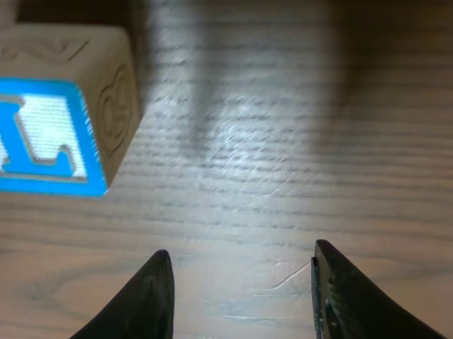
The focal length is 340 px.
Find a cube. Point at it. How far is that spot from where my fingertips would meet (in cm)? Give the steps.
Where the fingertips would meet: at (232, 273), depth ~ 9.5 cm
Cube: at (37, 98), depth ~ 6.4 cm
Forward = object depth - fingertip depth = 6.4 - 9.5 = -3.1 cm
Right of the fingertips ~ -3.7 cm
Down from the fingertips ~ -4.4 cm
Distance = sqrt(forward**2 + right**2 + down**2) = sqrt((-3.1)**2 + (-3.7)**2 + (-4.4)**2) = 6.5 cm
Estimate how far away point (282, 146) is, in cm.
10.6
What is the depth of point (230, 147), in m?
0.107
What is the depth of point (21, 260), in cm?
15.3
